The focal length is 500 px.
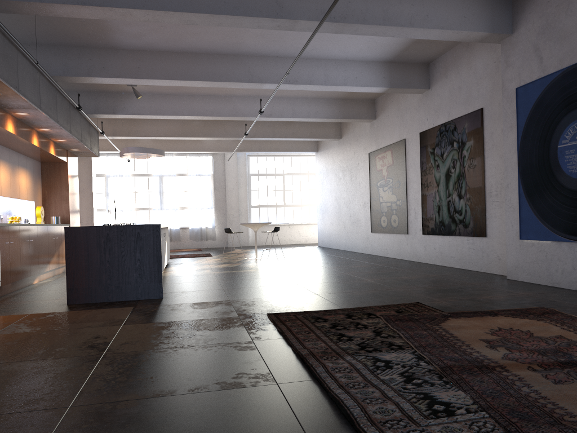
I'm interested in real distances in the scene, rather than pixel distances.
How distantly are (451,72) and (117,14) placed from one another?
579cm

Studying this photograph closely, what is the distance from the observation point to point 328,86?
30.9 feet

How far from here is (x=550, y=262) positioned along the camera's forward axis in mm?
6423

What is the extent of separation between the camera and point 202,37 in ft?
26.5

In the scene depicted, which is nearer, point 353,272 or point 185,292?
point 185,292

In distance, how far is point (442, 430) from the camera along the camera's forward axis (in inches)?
83.4

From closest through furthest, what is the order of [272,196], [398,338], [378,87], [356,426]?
[356,426] → [398,338] → [378,87] → [272,196]

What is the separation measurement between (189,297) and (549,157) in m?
4.96

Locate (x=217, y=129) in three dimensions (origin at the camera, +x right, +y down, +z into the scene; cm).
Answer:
(-271, -285, 1460)

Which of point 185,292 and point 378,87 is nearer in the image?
point 185,292

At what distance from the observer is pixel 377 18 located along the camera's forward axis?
6529 mm

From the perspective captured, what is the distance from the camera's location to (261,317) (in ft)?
16.2

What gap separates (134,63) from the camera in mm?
8542

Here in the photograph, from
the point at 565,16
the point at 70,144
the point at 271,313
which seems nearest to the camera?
the point at 271,313

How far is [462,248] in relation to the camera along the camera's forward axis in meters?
8.88

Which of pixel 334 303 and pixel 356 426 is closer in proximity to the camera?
pixel 356 426

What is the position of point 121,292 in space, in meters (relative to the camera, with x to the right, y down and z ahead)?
(-2.38, 0.82, 6.32)

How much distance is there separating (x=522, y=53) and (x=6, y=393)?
6.95 meters

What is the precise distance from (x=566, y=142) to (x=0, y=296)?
7855mm

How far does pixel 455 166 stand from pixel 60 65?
6.99 meters

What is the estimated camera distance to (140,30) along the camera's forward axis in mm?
7712

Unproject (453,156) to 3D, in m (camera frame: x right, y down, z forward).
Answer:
(2.61, -1.29, 9.08)

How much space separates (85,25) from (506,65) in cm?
622
